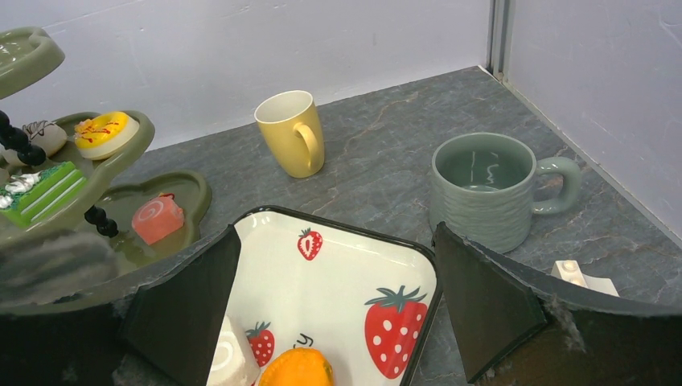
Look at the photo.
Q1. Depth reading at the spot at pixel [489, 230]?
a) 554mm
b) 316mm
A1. b

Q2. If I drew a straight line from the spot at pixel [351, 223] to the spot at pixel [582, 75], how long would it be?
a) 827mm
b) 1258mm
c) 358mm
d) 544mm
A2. c

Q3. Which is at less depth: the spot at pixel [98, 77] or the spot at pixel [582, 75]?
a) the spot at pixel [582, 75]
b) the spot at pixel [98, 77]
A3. a

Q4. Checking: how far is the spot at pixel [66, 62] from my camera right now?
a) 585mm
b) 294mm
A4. a

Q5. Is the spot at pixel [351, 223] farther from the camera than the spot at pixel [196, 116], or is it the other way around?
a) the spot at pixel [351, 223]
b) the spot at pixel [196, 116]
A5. b

